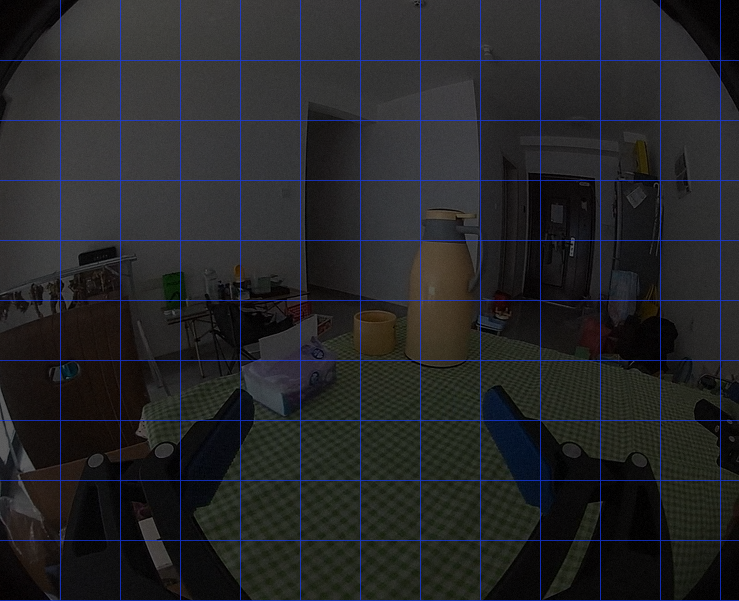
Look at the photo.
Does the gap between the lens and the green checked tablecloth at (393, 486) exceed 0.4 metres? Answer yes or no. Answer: No.
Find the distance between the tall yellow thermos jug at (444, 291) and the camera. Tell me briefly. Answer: The camera is 0.511 metres from the tall yellow thermos jug at (444, 291).
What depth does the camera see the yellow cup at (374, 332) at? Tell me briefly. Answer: Maybe 0.595 metres.
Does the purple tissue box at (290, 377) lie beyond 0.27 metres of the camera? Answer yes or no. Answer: Yes.
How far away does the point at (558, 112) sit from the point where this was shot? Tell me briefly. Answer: Maybe 2.237 metres.
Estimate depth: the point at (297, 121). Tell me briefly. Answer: The camera is 2.359 metres from the point at (297, 121).
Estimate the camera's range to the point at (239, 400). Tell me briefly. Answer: It's roughly 0.100 metres from the lens.
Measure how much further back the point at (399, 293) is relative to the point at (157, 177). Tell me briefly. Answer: I'd say 1.834 metres.
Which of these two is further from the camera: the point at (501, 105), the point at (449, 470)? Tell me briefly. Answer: That would be the point at (501, 105).
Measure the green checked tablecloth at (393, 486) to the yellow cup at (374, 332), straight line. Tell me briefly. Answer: About 0.356 metres.
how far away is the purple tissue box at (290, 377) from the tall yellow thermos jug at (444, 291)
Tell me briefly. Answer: Approximately 0.308 metres.
